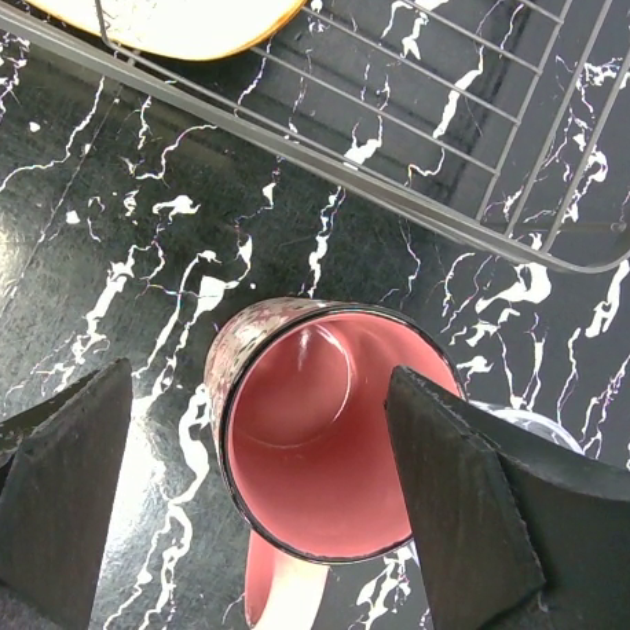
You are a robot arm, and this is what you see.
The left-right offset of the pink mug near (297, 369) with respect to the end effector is 2.1 centimetres right.
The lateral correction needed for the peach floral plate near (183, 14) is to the left.
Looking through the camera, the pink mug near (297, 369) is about 28.3 centimetres away.
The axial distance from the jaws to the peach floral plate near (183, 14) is 19.8 centimetres.
